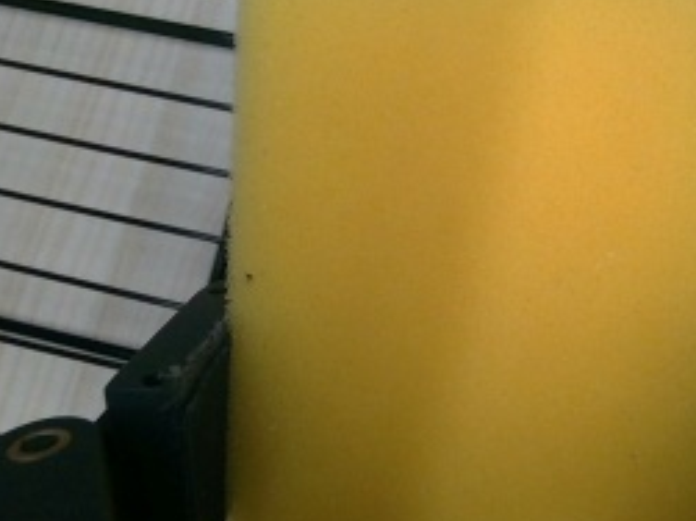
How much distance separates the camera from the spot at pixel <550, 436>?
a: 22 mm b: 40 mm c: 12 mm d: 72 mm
d
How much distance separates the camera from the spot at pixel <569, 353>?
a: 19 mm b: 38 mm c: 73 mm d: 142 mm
c
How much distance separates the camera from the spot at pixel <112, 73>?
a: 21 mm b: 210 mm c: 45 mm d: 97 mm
b
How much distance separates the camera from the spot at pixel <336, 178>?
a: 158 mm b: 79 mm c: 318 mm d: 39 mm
b
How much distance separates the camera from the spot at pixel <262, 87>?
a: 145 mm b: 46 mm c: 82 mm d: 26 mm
c
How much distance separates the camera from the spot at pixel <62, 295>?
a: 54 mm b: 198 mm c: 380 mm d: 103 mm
b
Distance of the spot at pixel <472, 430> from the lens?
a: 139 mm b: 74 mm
b
